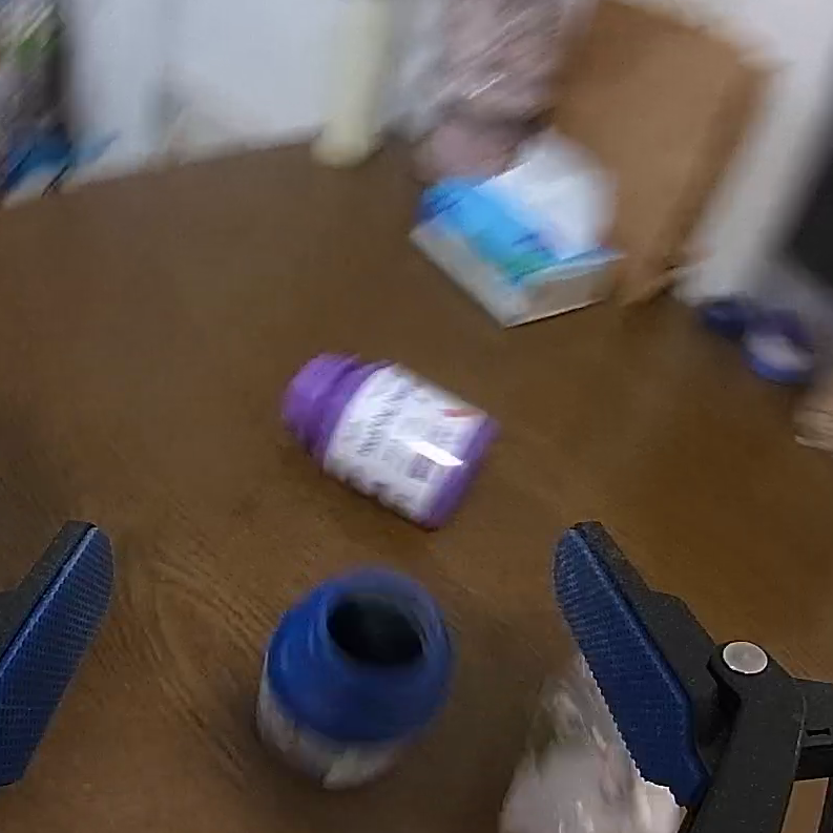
Prompt: I'd like the distance from the camera to the dark blue jar located at [334, 694]. Use inches.
Response: approx. 6.6 inches

Prompt: I'd like the distance from the camera to the purple bottle. Use inches.
Response: approx. 11.9 inches

Prompt: With the gripper opened to 2 inches, will the purple bottle fit between the fingers?
Response: no

Prompt: Can u tell how long the purple bottle is
Use inches.
Response: approx. 4.1 inches

